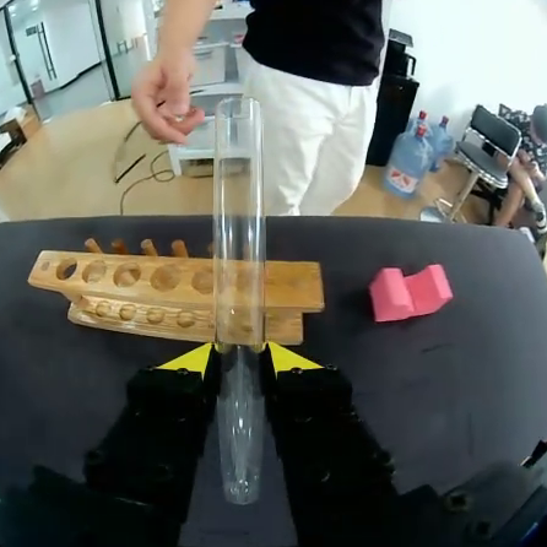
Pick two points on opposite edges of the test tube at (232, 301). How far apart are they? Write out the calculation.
True size ≈ 2.0 cm
Edge pixels: (215, 301), (264, 301)
Size in the image = 264 − 215 = 49 px
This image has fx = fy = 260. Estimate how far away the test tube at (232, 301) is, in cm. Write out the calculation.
Depth = focal length × true size / size in the image = 260 × 2.0 / 49 = 10.6 cm
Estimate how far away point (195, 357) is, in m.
0.093
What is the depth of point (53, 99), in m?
2.686
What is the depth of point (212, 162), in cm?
164.3
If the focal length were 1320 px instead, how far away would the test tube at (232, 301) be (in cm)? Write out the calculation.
Depth = focal length × true size / size in the image = 1320 × 2.0 / 49 = 53.9 cm
